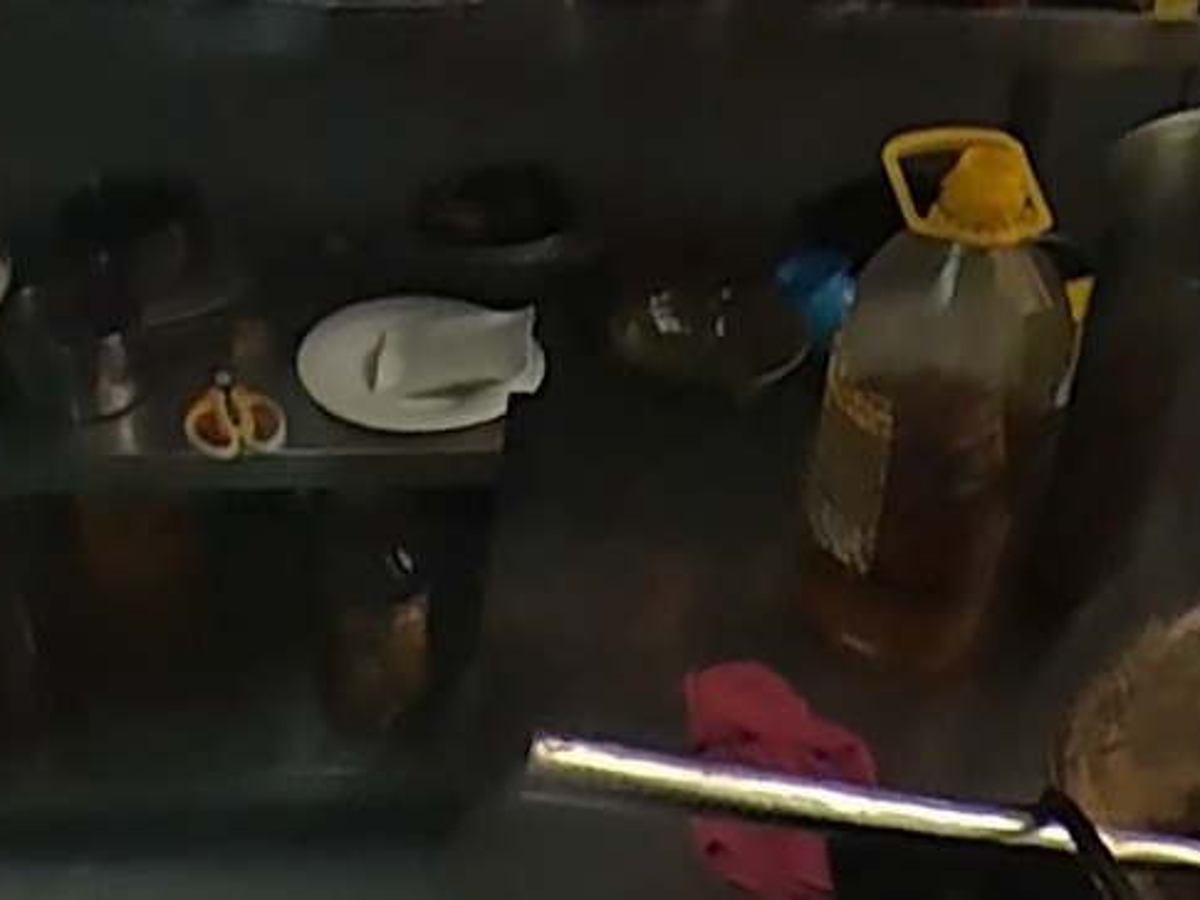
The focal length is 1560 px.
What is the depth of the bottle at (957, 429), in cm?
103.7
